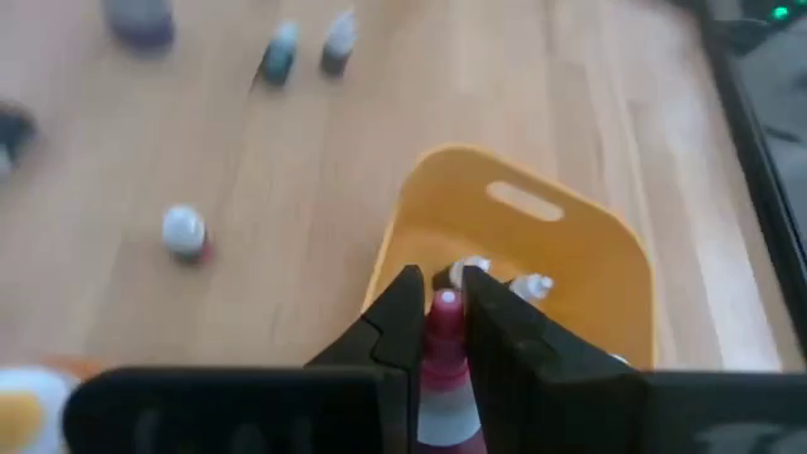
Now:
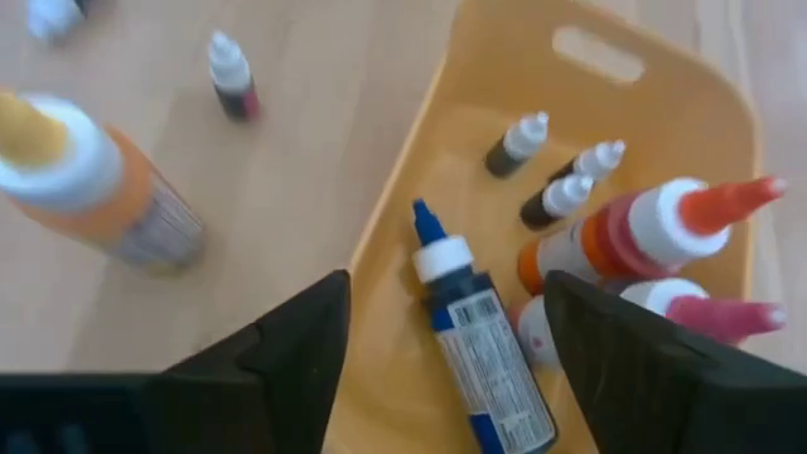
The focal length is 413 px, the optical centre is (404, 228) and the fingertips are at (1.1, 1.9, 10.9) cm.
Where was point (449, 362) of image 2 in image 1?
out of view
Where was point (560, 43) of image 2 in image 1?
[495, 191]
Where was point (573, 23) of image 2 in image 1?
[505, 179]
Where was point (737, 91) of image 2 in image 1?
[637, 241]
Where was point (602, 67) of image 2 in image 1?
[529, 210]
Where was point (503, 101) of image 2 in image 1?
[450, 229]
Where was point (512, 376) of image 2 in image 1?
out of view
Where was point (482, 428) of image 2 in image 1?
out of view
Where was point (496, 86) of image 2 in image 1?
[443, 218]
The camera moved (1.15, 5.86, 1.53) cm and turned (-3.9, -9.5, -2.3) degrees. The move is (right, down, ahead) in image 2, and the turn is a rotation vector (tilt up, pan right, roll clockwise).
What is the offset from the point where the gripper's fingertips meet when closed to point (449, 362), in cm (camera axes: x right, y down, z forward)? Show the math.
Match in image 1: out of view, so can't triangulate
Depth by eye ≈ 17.5 cm
Right of the camera = (x − centre x) × depth / focal length = (449 − 404) × 17.5 / 413 = 1.9 cm
Down from the camera = (y − centre y) × depth / focal length = (362 − 228) × 17.5 / 413 = 5.7 cm
Offset = (right, down, depth) − fingertips = (1.9, 5.7, 17.5) − (1.1, 1.9, 10.9) = (0.8, 3.8, 6.6) cm
Between the fingers? no
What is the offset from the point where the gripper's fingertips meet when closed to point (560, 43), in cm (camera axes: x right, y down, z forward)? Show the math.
Match in image 1: (495, 191)
Lens distortion: small
With the camera's turn undone = (495, 191) rotated by (3.9, 9.5, 2.3) degrees = (574, 165)
Shift in y = 165 − 43 = 122 px
Pixels from centre = 165 − 228 = -63 px
Depth = (focal length × move down − pixels from centre × move ahead) / shift = (413 × 5.86 − (-63) × 1.53) / 122 = (2420.18 − (-96.39)) / 122 = 2516.57 / 122 = 20.6 cm
Right of the camera ≈ 7.9 cm
Down from the camera ≈ -9.4 cm
Offset = (right, down, depth) − fingertips = (7.9, -9.4, 20.6) − (1.1, 1.9, 10.9) = (6.8, -11.3, 9.7) cm
Between the fingers? no
